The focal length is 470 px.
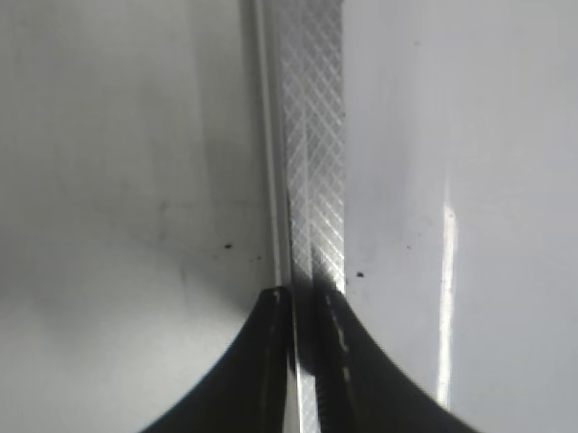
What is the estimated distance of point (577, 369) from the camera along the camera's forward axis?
170mm

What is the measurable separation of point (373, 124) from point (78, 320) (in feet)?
0.27

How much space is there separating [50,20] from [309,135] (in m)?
0.06

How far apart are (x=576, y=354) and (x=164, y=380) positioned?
5.49 inches

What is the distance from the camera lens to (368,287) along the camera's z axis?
0.429 ft

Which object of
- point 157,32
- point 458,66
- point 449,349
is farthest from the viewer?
point 449,349

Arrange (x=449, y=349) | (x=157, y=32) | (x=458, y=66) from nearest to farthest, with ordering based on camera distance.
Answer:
1. (x=157, y=32)
2. (x=458, y=66)
3. (x=449, y=349)

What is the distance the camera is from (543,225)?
0.14 m

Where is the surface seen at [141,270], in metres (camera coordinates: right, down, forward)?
(-0.034, 0.013, 0.111)

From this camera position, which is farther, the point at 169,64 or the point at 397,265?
the point at 397,265

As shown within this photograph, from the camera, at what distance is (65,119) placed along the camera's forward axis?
9.3 centimetres

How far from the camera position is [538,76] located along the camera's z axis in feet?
0.41

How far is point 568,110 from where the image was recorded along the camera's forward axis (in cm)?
13.3

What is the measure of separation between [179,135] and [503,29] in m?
0.09

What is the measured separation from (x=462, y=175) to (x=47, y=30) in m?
0.10

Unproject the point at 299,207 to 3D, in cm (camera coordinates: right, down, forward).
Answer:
(0.3, -0.2, 11.2)

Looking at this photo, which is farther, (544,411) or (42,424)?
(544,411)

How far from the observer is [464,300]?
144 millimetres

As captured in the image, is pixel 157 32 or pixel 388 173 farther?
pixel 388 173

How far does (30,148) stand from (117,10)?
3.2 centimetres

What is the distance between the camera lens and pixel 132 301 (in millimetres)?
112

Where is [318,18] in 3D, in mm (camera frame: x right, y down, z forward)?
(6, -43, 101)

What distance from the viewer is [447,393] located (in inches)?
6.03
